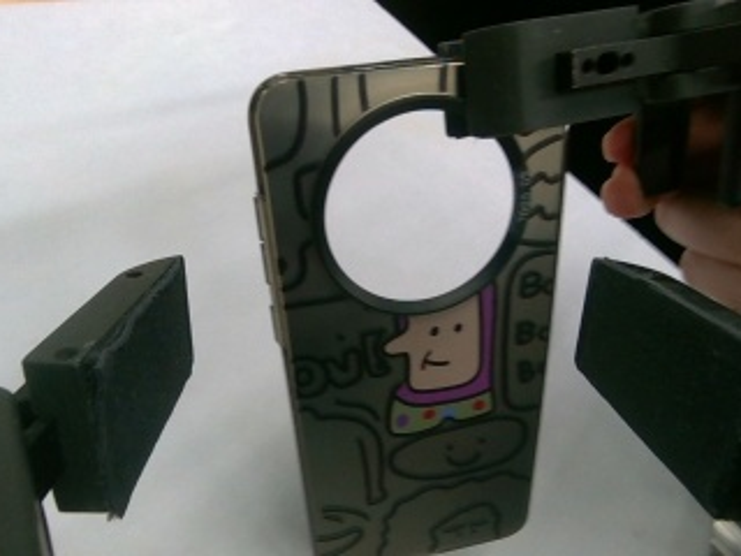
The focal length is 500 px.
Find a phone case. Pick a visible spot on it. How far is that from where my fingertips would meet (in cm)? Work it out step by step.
Where the fingertips would meet: pixel (376, 311), depth ≈ 11.4 cm
Phone case: pixel (417, 439), depth ≈ 15.4 cm
Forward = object depth − fingertip depth = 15.4 − 11.4 = 4.0 cm
Right of the fingertips ≈ 1.6 cm
Down from the fingertips ≈ 4.2 cm
Total distance = √(forward² + right² + down²) = √(4.0² + 1.6² + 4.2²) = 6.0 cm
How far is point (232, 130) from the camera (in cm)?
31.5
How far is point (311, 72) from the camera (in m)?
0.113
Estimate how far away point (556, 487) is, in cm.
25.5
